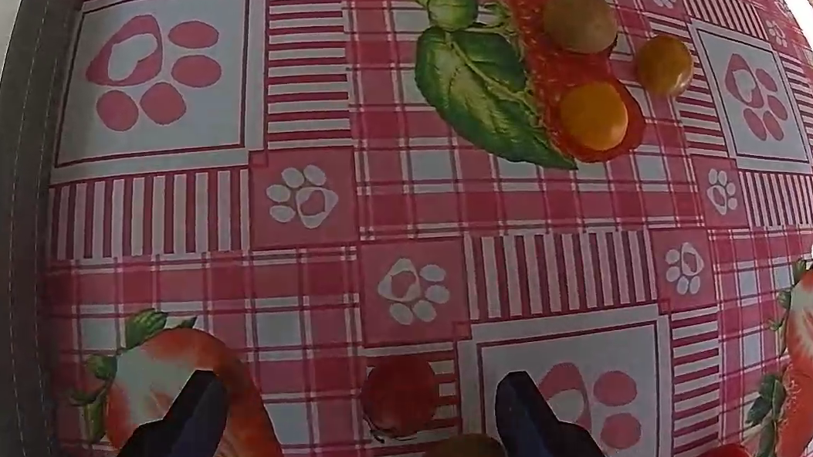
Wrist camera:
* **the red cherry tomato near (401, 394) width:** 2 cm
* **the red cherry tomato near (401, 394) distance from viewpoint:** 12 cm
